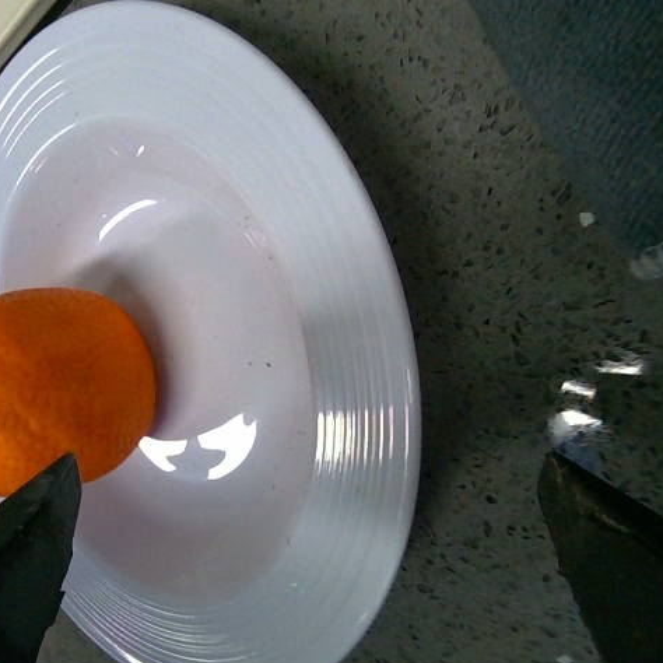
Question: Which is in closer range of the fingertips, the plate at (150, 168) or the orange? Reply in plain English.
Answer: It would be the orange.

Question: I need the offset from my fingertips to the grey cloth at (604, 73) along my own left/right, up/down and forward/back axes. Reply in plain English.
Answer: Travel 2.3 in right, 2.4 in up and 1.5 in forward.

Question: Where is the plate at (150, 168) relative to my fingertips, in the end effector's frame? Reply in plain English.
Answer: In the tool frame, the offset from the fingertips to the plate at (150, 168) is 1.6 in left, 1.1 in up and 4.2 in forward.

